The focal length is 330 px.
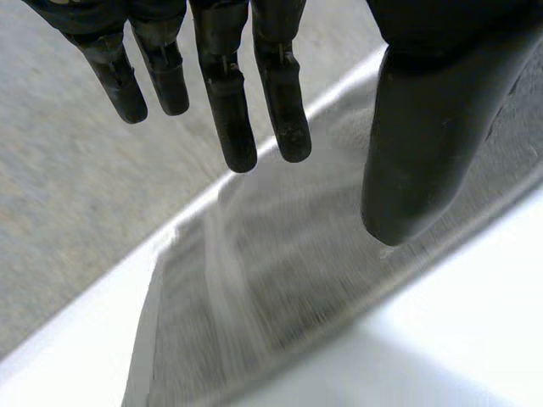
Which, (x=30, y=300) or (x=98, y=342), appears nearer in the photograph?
(x=98, y=342)

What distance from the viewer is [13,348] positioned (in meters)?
0.51

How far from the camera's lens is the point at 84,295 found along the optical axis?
54.8 centimetres

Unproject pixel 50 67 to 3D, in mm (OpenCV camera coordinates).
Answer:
(-352, -221, 524)

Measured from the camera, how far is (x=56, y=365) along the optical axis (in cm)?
39.9

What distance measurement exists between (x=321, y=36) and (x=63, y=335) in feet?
2.65

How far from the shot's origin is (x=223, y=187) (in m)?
0.62

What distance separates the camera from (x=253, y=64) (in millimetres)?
712

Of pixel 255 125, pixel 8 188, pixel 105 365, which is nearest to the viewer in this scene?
pixel 105 365

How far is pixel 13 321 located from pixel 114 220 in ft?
0.69

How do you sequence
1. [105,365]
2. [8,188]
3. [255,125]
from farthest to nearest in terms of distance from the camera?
[255,125] > [8,188] > [105,365]

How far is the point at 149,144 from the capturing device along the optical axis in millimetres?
609

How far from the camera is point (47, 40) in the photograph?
0.52 meters

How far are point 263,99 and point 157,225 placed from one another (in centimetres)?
34.9

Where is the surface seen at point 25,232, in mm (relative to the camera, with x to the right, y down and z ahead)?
(-387, 41, 517)

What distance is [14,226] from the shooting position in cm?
50.9

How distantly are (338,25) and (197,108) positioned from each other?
45.3 centimetres

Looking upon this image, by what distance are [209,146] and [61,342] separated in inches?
16.19

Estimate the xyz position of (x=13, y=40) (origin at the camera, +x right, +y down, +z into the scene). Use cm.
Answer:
(-39.0, -25.1, 49.8)

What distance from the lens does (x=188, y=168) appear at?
2.131 ft

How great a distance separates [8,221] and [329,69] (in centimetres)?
73.4

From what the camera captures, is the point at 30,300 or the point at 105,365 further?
the point at 30,300
